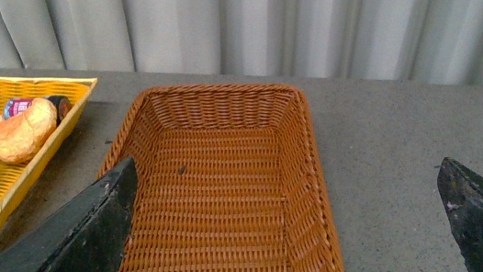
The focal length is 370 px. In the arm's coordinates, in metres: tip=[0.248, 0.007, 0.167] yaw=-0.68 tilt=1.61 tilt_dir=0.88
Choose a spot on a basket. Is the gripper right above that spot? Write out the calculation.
Basket: at (232, 222)
Where the gripper would land: below the picture
Error right in the picture ~ -0.033 m
Error up in the picture ~ 0.208 m
Picture right, in the arm's axes = (cos(yaw), sin(yaw)) = (cos(-0.68), sin(-0.68)) = (0.778, -0.629)
Picture up, in the arm's axes = (-sin(yaw), cos(yaw)) = (0.629, 0.778)
Move = error right * picture right + error up * picture up = -0.033 * (0.778, -0.629) + 0.208 * (0.629, 0.778) = (0.105, 0.183) m
Target = tip + move = (0.248, 0.007) + (0.105, 0.183) = (0.353, 0.190) m
Length of the move = sqrt(0.105**2 + 0.183**2) = 0.211 m
Lined up (within 0.02 m)? 0.211 >= 0.02, so no
